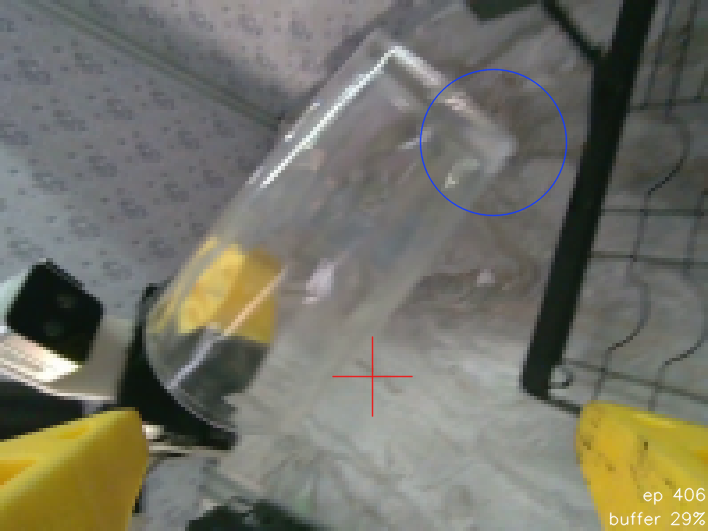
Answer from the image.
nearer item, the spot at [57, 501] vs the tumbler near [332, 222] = the spot at [57, 501]
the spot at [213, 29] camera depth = 75.6 cm
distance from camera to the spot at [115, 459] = 8.3 cm
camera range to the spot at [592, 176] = 33.7 cm
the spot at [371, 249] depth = 13.1 cm
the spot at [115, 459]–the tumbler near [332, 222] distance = 7.9 cm
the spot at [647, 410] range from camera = 31.7 cm
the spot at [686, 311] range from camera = 31.4 cm
